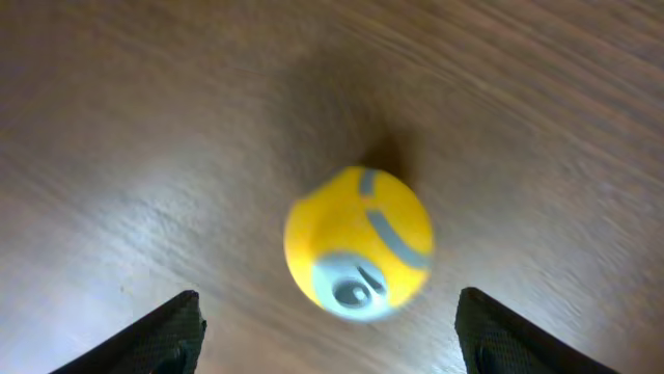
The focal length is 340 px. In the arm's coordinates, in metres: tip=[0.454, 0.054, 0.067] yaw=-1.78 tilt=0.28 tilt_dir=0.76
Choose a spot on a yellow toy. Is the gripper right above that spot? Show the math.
Yellow toy: pixel (358, 239)
Spot straight below the gripper: (342, 275)
Gap right in the picture ≈ 0.004 m
Gap up in the picture ≈ 0.012 m
Picture right, in the arm's axes = (cos(yaw), sin(yaw)) = (cos(-1.78), sin(-1.78)) = (-0.208, -0.978)
Picture up, in the arm's axes = (-sin(yaw), cos(yaw)) = (0.978, -0.208)
Move = gap right × picture right + gap up × picture up = 0.004 × (-0.208, -0.978) + 0.012 × (0.978, -0.208) = (0.011, -0.006) m
Target = tip + move = (0.454, 0.054) + (0.011, -0.006) = (0.465, 0.048) m
Distance to move = √(0.011² + (-0.006)²) = 0.013 m
Lined up (within 0.02 m)? 0.013 < 0.02, so yes
